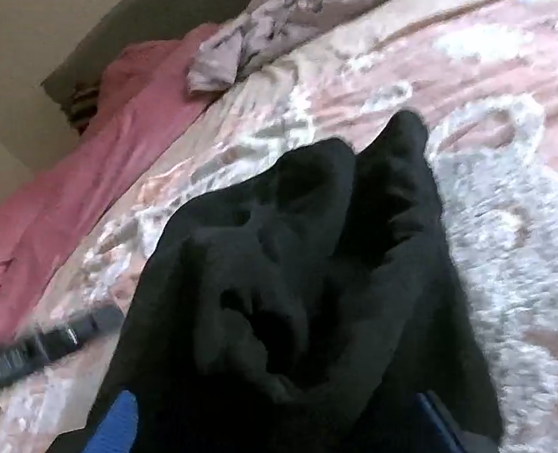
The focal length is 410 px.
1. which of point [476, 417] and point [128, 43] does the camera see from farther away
Point [128, 43] is farther.
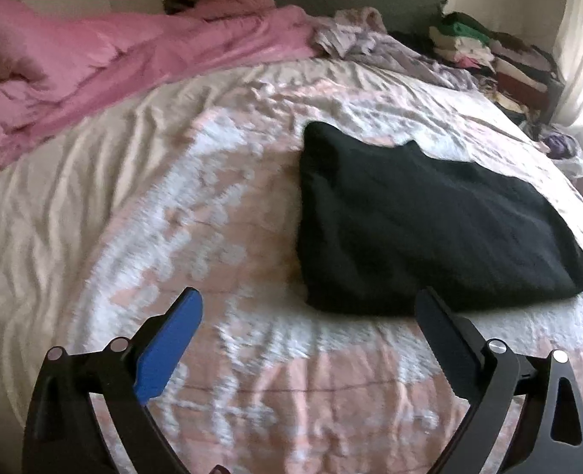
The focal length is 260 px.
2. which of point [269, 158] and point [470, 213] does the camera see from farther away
Point [269, 158] is farther.
